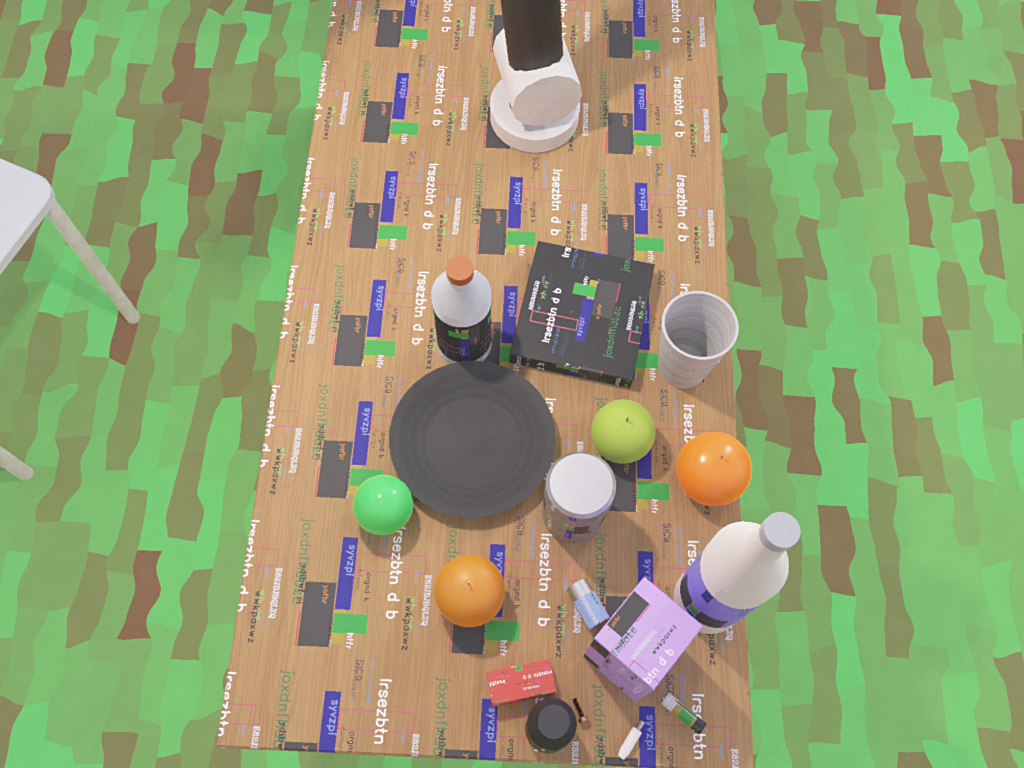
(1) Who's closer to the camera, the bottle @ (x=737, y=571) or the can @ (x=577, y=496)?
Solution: The bottle
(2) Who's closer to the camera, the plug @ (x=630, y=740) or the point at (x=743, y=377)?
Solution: The plug @ (x=630, y=740)
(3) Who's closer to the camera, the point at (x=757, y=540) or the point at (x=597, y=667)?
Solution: The point at (x=757, y=540)
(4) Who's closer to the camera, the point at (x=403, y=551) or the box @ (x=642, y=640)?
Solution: The box @ (x=642, y=640)
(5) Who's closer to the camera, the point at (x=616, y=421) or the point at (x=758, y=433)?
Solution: The point at (x=616, y=421)
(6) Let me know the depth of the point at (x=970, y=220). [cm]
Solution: ~215.9 centimetres
